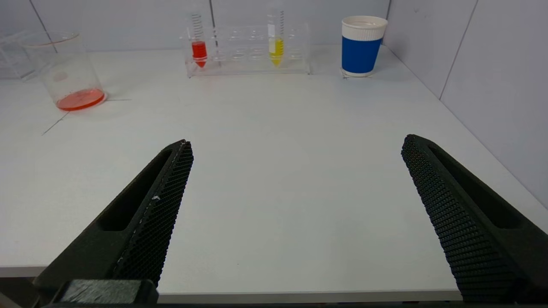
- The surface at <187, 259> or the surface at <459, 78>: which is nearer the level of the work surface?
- Of the surface at <187, 259> and the surface at <459, 78>, the surface at <187, 259> is lower.
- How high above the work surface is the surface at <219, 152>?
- Measured up from the work surface, the surface at <219, 152> is at 0.0 cm.
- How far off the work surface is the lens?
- The lens's height over the work surface is 21.2 cm.
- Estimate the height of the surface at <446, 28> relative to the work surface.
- Relative to the work surface, the height of the surface at <446, 28> is 9.6 cm.
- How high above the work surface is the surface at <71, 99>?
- Measured up from the work surface, the surface at <71, 99> is at 1.8 cm.
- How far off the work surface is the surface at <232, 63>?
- Measured up from the work surface, the surface at <232, 63> is at 1.6 cm.
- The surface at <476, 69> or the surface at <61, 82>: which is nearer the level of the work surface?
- Of the surface at <476, 69> and the surface at <61, 82>, the surface at <61, 82> is lower.
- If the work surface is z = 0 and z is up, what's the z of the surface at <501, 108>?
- Measured up from the work surface, the surface at <501, 108> is at 5.1 cm.
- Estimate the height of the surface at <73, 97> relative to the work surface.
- Relative to the work surface, the height of the surface at <73, 97> is 2.1 cm.
